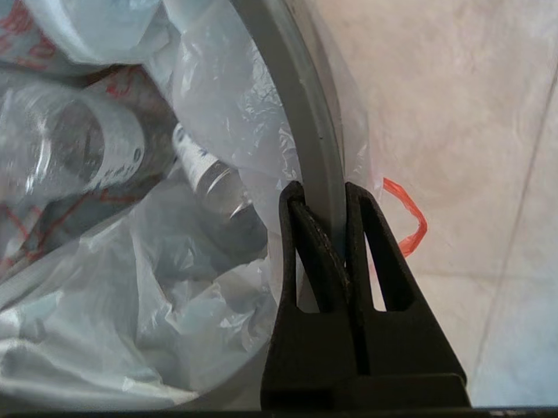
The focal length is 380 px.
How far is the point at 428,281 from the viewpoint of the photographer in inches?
16.88

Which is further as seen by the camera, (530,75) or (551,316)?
(551,316)

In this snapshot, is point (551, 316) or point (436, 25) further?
point (551, 316)

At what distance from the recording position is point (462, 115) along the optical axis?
349 millimetres

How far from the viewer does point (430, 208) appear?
39.4 centimetres

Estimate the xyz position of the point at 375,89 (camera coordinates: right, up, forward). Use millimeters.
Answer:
(93, 115, 351)

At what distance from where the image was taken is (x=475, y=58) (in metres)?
0.326

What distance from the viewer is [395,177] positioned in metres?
0.387

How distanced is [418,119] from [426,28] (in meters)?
0.082

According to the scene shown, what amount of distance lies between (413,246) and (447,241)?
1.50 inches

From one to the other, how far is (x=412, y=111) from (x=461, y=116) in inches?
1.87

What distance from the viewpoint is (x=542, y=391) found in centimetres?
47.8

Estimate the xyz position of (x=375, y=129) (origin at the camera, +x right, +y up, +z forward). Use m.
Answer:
(0.096, 0.080, 0.367)

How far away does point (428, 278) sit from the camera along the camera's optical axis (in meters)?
0.426

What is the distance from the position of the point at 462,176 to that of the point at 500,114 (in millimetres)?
70

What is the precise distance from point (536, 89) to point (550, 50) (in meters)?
0.034

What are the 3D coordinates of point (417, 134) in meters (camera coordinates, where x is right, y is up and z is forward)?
(0.139, 0.075, 0.364)

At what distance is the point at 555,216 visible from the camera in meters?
0.378

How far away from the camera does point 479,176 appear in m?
0.372

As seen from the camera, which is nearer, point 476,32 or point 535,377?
point 476,32

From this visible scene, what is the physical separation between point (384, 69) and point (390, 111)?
1.60 inches
